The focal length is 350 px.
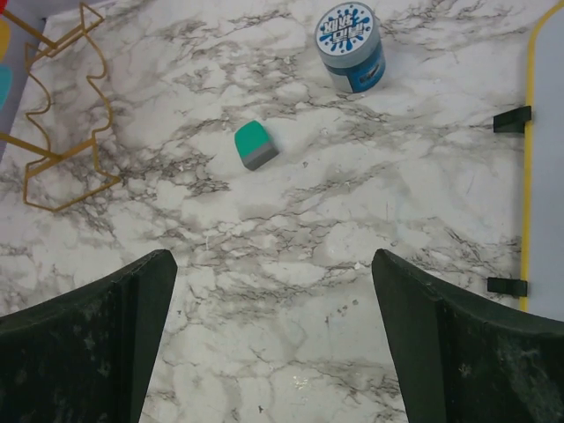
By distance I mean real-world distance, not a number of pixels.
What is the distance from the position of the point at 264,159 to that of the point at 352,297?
7.59 inches

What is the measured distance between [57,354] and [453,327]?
0.288ft

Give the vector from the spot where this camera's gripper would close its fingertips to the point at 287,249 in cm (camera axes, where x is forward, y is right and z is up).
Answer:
(25.0, 0.9, -2.2)

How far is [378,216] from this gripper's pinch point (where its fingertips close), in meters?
0.24

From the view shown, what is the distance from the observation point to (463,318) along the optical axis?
2.94 inches

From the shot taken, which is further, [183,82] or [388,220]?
[183,82]

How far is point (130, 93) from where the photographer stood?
565 millimetres

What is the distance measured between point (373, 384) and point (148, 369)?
0.903 feet

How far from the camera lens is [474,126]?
0.34m

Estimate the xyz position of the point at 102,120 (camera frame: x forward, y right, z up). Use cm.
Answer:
(57.9, -30.8, 15.9)

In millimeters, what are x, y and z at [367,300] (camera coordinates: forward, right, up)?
(353, 84, -88)

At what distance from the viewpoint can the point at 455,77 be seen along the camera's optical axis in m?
0.36

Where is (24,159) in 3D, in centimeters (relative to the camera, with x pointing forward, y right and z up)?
(64.9, -49.6, 10.5)

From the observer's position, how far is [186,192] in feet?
1.56

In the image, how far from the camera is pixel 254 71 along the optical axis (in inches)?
18.58

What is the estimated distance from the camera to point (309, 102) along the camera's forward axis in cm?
42.7

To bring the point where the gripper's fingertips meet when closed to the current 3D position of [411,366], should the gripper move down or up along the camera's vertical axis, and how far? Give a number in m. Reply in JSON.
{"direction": "down", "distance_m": 0.027}

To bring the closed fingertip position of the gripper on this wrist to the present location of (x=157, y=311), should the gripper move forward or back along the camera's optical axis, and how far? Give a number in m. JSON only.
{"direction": "back", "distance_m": 0.020}

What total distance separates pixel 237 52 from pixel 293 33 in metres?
0.09

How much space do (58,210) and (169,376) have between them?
35.0 centimetres

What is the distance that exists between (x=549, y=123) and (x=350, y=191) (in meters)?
0.18

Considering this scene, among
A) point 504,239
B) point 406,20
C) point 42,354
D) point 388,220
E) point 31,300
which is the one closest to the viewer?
point 42,354

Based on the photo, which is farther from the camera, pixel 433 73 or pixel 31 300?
pixel 31 300

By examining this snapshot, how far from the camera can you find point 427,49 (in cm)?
38.2

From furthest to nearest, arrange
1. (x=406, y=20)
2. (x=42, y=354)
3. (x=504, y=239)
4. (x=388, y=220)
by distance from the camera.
(x=406, y=20)
(x=388, y=220)
(x=504, y=239)
(x=42, y=354)

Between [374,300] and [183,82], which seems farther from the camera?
[183,82]

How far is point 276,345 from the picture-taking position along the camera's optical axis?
381 millimetres
